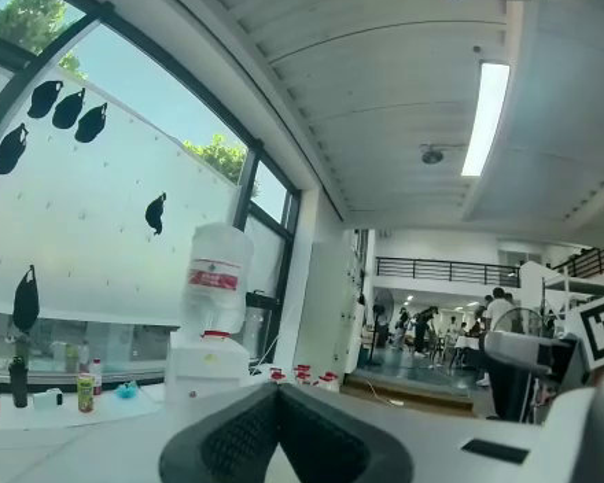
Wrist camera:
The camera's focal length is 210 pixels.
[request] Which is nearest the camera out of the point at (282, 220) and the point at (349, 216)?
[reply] The point at (282, 220).
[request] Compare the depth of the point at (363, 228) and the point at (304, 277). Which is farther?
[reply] The point at (363, 228).
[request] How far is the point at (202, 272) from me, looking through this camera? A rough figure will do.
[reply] About 74 centimetres.
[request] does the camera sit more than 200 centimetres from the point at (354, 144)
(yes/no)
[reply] Yes.
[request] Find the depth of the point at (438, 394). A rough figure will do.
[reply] About 212 centimetres.
